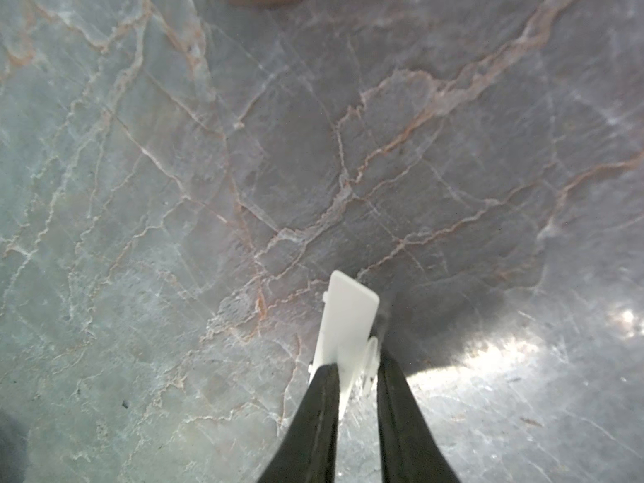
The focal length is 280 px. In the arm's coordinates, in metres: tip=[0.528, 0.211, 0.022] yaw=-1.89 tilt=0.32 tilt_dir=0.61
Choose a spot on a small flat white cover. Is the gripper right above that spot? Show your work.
Small flat white cover: pixel (347, 317)
Going straight down, the gripper lands at: (363, 374)
Offset right in the image ~ -0.006 m
Offset up in the image ~ 0.021 m
Image right, in the arm's axes = (cos(yaw), sin(yaw)) = (cos(-1.89), sin(-1.89)) = (-0.314, -0.949)
Image up, in the arm's axes = (-sin(yaw), cos(yaw)) = (0.949, -0.314)
Move = offset right * image right + offset up * image up = -0.006 * (-0.314, -0.949) + 0.021 * (0.949, -0.314) = (0.022, -0.001) m
Target = tip + move = (0.528, 0.211) + (0.022, -0.001) = (0.550, 0.210) m
Distance to move = sqrt(0.022**2 + (-0.001)**2) = 0.022 m
Lined up (within 0.02 m)? 0.022 >= 0.02, so no
